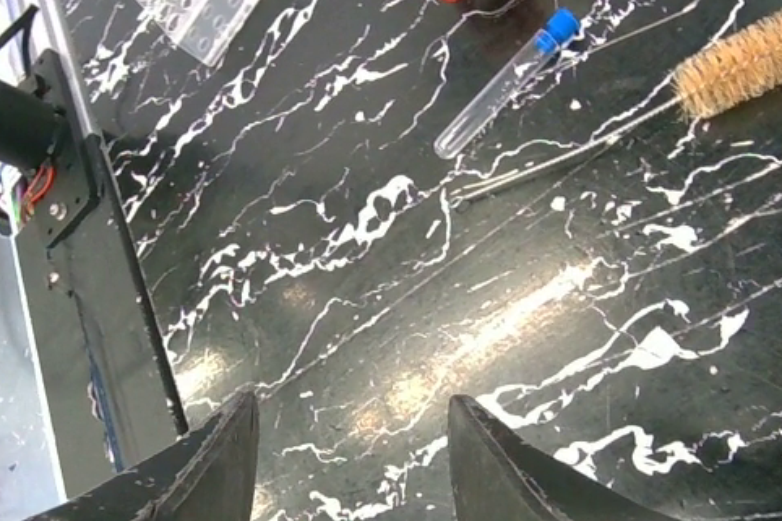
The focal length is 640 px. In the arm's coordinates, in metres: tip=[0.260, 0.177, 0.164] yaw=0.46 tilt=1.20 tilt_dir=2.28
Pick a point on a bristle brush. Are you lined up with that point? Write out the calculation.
Bristle brush: at (774, 51)
Spot straight below the gripper: (544, 444)
Error right in the image ≈ 0.106 m
Error up in the image ≈ 0.139 m
Image right, in the arm's axes = (cos(yaw), sin(yaw)) = (cos(0.46), sin(0.46)) = (0.896, 0.444)
Image up, in the arm's axes = (-sin(yaw), cos(yaw)) = (-0.444, 0.896)
Move = error right * image right + error up * image up = 0.106 * (0.896, 0.444) + 0.139 * (-0.444, 0.896) = (0.033, 0.172) m
New position = tip + move = (0.260, 0.177) + (0.033, 0.172) = (0.293, 0.349) m
Distance to move = sqrt(0.033^2 + 0.172^2) = 0.175 m
Lined up (within 0.02 m)? 0.175 >= 0.02, so no
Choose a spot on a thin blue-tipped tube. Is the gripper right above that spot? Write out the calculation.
Thin blue-tipped tube: at (507, 83)
Spot straight below the gripper: (544, 444)
Error right in the image ≈ -0.003 m
Error up in the image ≈ 0.179 m
Image right, in the arm's axes = (cos(yaw), sin(yaw)) = (cos(0.46), sin(0.46)) = (0.896, 0.444)
Image up, in the arm's axes = (-sin(yaw), cos(yaw)) = (-0.444, 0.896)
Move = error right * image right + error up * image up = -0.003 * (0.896, 0.444) + 0.179 * (-0.444, 0.896) = (-0.082, 0.159) m
New position = tip + move = (0.260, 0.177) + (-0.082, 0.159) = (0.178, 0.336) m
Distance to move = sqrt((-0.082)^2 + 0.159^2) = 0.179 m
Lined up (within 0.02 m)? 0.179 >= 0.02, so no
